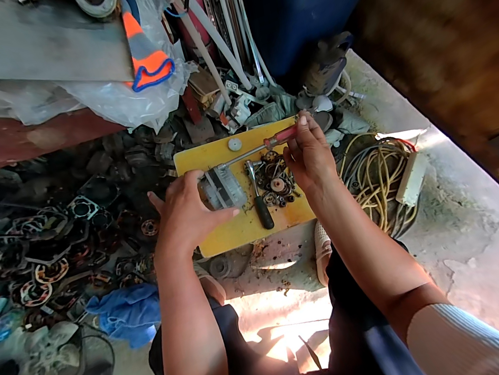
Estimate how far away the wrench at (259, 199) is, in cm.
45.2
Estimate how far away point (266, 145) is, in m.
0.381
